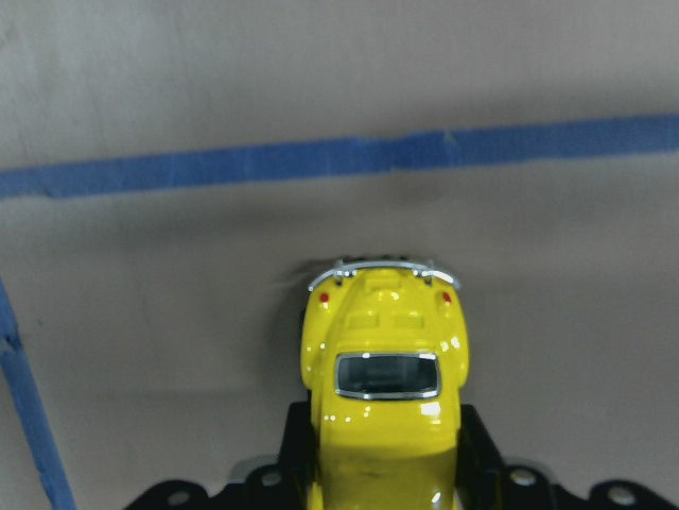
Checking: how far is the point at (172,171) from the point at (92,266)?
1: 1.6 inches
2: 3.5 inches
1: 1.6 inches
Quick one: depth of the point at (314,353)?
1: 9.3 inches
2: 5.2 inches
2: 5.2 inches
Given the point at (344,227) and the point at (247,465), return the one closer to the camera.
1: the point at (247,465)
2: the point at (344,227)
2: the point at (344,227)
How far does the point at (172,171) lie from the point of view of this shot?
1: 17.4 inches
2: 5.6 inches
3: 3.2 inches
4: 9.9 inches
2: 5.6 inches
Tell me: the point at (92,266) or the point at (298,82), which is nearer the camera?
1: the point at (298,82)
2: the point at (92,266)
1: the point at (298,82)
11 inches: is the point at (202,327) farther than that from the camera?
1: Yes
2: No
2: No
